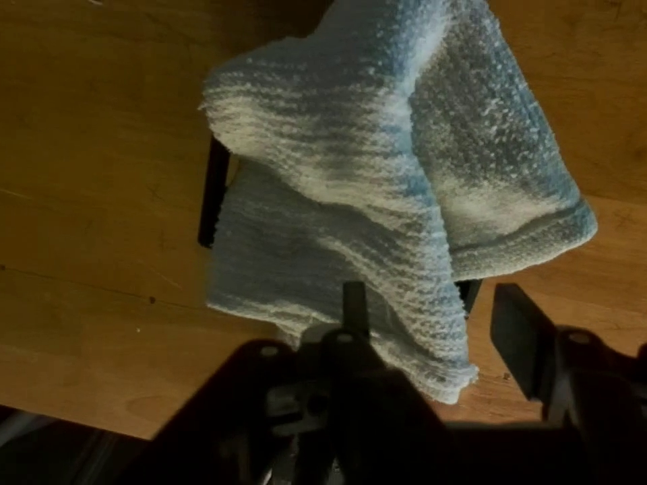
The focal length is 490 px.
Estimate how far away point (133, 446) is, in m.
0.99
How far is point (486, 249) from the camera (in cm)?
20.9
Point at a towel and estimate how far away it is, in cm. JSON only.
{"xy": [404, 190], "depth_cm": 17.4}
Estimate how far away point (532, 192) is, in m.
0.19
